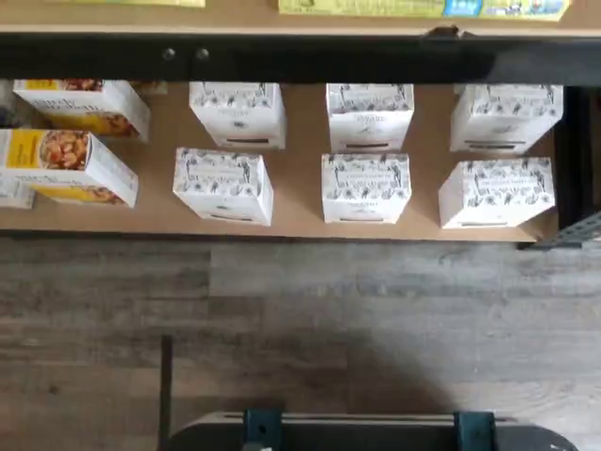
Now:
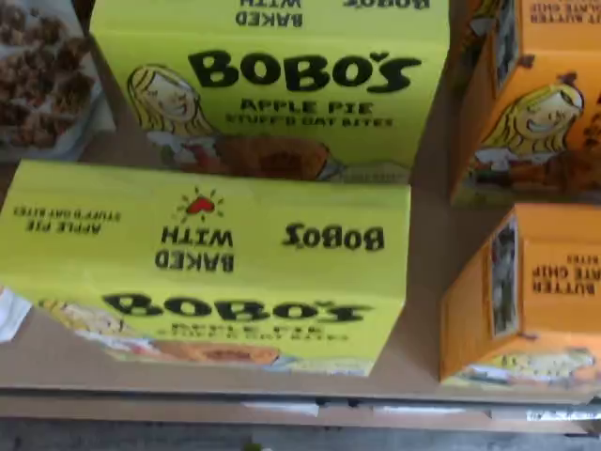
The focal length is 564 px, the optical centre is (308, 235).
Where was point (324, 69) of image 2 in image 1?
out of view
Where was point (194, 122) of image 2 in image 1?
out of view
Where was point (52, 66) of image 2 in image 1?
out of view
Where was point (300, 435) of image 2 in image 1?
[257, 250]
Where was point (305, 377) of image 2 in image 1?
[140, 13]
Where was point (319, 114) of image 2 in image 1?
out of view
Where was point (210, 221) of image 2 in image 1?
out of view
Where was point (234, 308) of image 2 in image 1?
out of view
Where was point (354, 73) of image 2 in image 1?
out of view
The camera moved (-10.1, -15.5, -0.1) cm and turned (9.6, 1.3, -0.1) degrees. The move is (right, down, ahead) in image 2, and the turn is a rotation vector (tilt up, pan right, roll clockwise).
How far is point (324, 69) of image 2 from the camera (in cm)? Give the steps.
Match in image 1: out of view, so can't triangulate
Estimated depth ≈ 25.5 cm
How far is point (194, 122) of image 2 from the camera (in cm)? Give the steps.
Match in image 1: out of view, so can't triangulate
Estimated depth ≈ 30.1 cm
